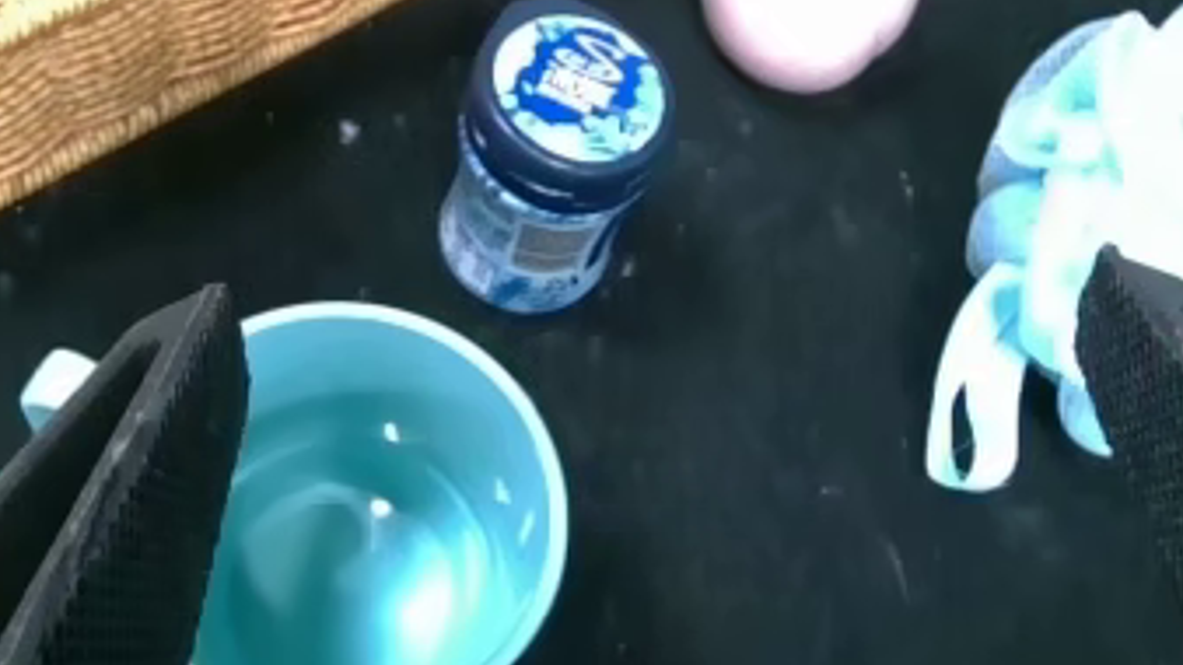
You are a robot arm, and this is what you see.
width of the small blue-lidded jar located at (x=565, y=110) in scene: 45 mm
